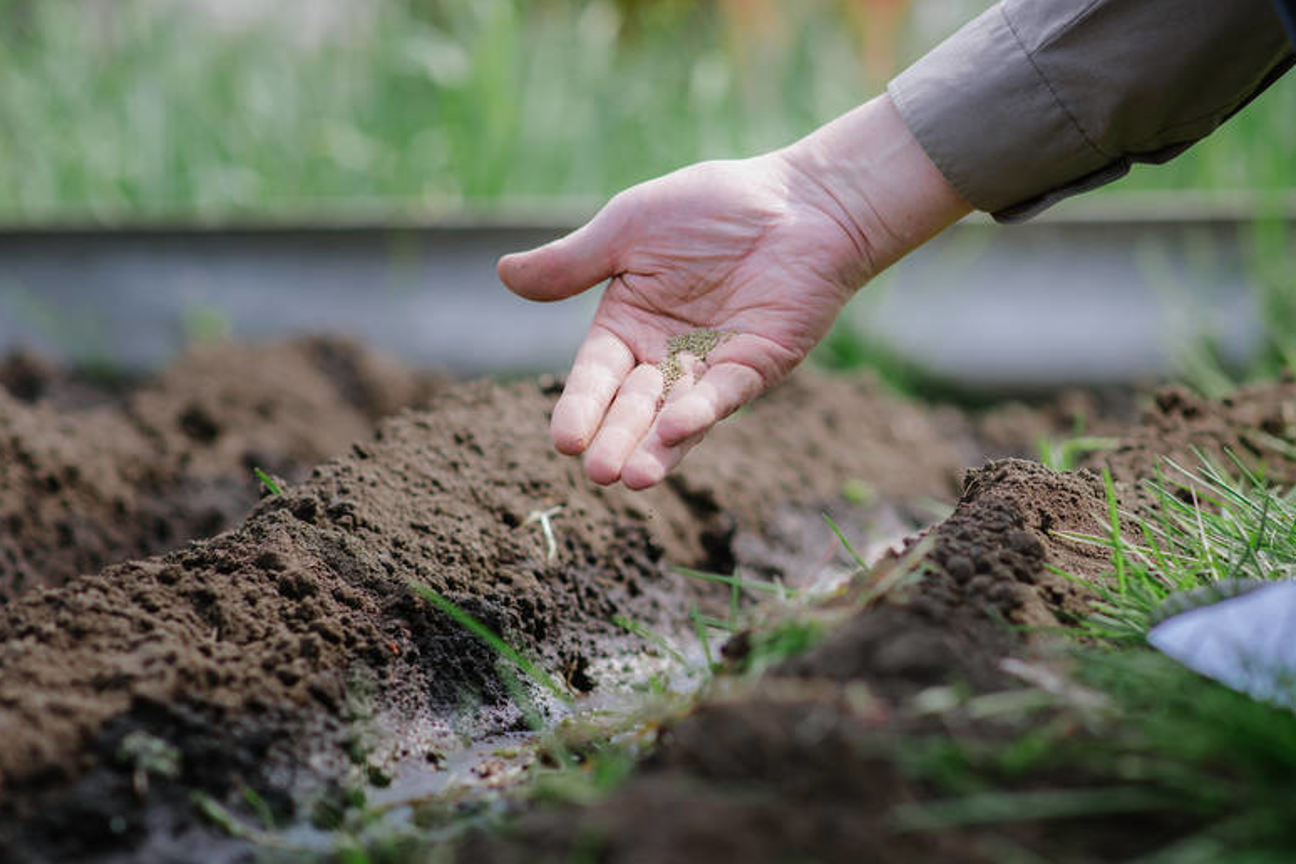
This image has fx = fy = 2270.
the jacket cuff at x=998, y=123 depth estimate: 931 millimetres
